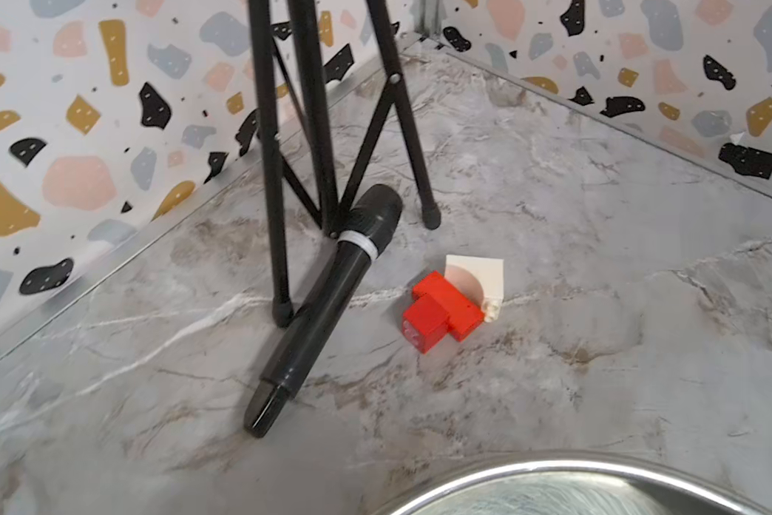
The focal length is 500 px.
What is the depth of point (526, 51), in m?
0.65
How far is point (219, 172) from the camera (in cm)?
55.5
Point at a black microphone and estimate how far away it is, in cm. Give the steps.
Location: (373, 218)
Endpoints: (255, 435), (390, 188)
Apparent size = sqrt((390 - 255)^2 + (435 - 188)^2) = 281 px
Physical size: about 22.6 cm
Depth = focal length * physical size / apparent size = 500 * 22.6 / 281 = 40.2 cm
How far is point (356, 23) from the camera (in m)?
0.61
